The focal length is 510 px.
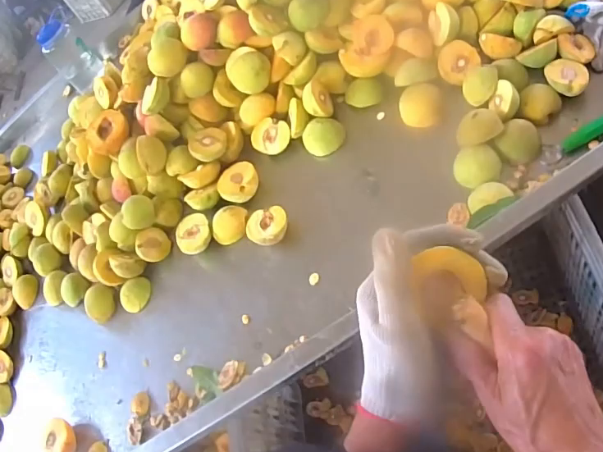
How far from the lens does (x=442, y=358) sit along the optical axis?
32.6 centimetres

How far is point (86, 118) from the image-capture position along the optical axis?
950mm

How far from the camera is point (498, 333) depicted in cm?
30.7

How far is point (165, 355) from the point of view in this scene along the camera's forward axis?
2.260 ft

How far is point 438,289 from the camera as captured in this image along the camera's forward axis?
32.6 cm

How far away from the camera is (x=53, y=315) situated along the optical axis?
33.43 inches

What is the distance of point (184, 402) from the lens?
2.078 ft

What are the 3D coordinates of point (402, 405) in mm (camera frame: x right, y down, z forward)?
(65, 123, 325)

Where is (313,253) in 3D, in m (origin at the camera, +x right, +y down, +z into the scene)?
(0.015, 0.035, 0.661)

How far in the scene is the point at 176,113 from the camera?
82.0 centimetres

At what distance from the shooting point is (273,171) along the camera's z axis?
0.757 m
